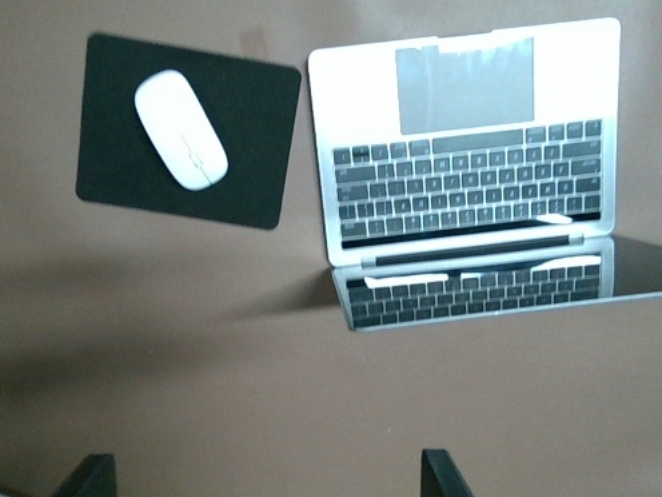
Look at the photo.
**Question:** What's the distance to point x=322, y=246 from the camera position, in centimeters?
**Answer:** It's 54.0 cm away.

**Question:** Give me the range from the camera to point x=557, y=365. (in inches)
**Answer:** It's roughly 23.1 in from the lens.

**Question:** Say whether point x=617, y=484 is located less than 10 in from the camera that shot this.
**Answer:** nope

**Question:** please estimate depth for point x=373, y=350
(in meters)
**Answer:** 0.566 m or so.

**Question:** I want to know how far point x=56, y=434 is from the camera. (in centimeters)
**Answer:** Depth: 55.6 cm.

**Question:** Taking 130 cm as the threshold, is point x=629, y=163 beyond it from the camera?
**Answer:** nope

